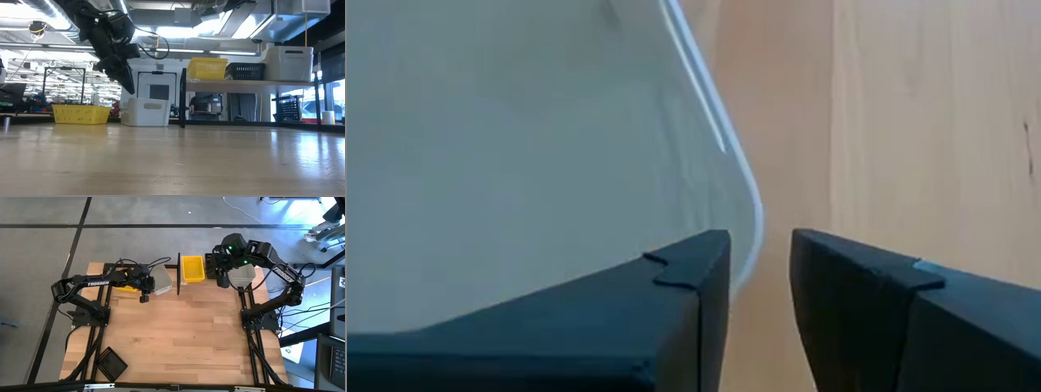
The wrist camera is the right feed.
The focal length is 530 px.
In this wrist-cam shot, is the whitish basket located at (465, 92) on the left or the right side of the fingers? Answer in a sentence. The side of the gripper that the whitish basket located at (465, 92) is on is the left.
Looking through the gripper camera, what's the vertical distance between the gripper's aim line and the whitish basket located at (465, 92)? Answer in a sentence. Looking through the wrist camera, the vertical separation between the gripper's forward line and the whitish basket located at (465, 92) is 0.004 m up.
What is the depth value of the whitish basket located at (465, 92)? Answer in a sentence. By my estimate, the whitish basket located at (465, 92) is 0.236 m from the camera.
